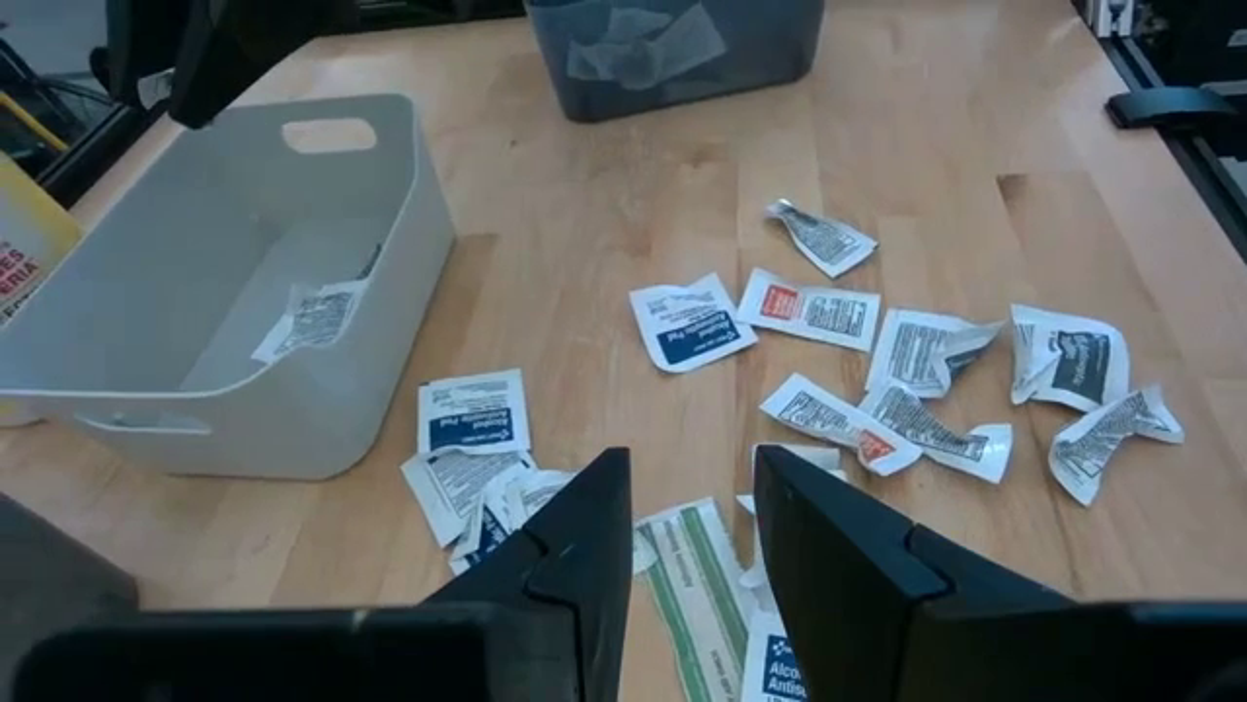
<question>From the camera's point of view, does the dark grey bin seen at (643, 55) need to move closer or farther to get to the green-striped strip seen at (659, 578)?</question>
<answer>closer</answer>
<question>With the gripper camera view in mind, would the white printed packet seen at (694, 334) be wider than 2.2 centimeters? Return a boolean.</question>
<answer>true</answer>
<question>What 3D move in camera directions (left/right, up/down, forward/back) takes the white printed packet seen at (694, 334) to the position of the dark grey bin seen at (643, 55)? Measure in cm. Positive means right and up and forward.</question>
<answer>(-2.2, +18.2, +9.5)</answer>
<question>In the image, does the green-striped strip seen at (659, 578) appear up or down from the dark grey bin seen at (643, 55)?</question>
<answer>down</answer>
